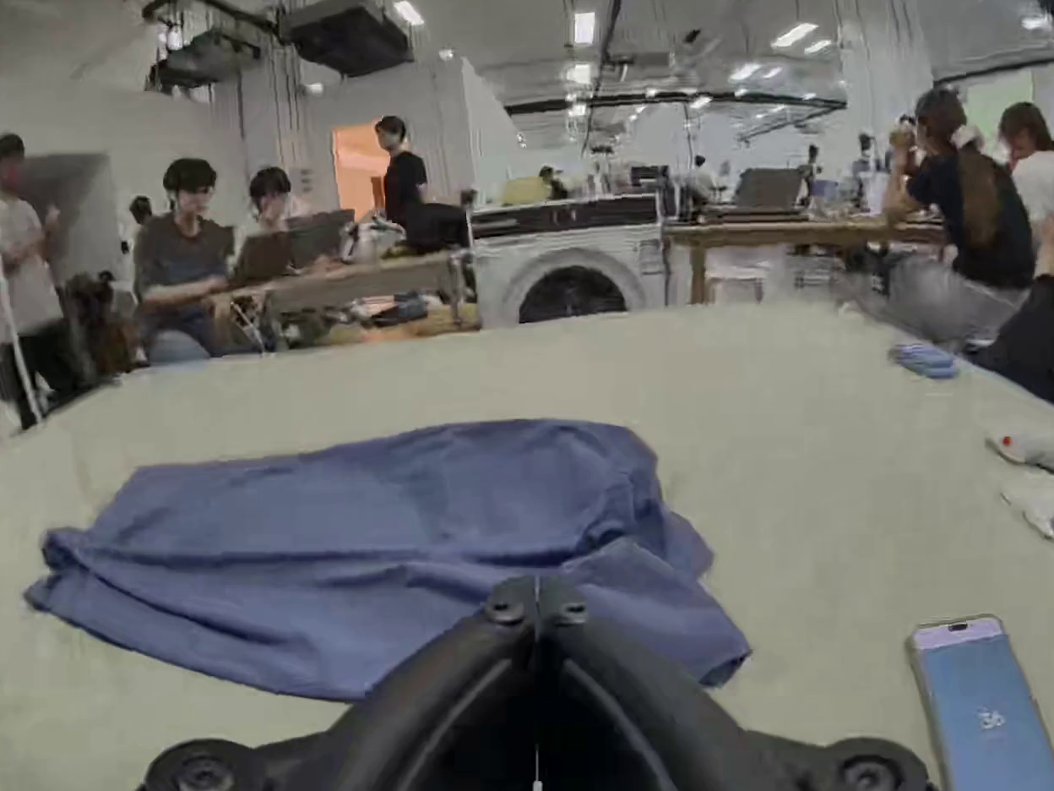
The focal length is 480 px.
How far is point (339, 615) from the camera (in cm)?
29.0
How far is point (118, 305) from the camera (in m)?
3.497
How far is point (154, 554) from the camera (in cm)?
34.5
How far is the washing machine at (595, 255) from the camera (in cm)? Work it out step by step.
Real span ≈ 58.1 cm
Opposite edges: (474, 269), (663, 248)
Span in pixels = √((663 - 474)² + (269 - 248)²) = 190 px
Depth = focal length · real span / span in pixels = 480 · 58.1 / 190 = 146.8 cm
